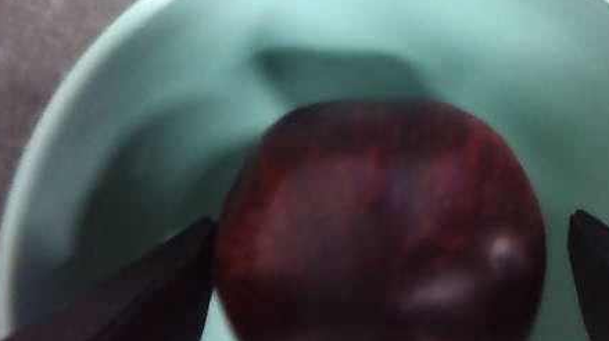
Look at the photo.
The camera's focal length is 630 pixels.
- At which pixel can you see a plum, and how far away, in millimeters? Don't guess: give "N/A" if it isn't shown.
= 379,261, 94 mm
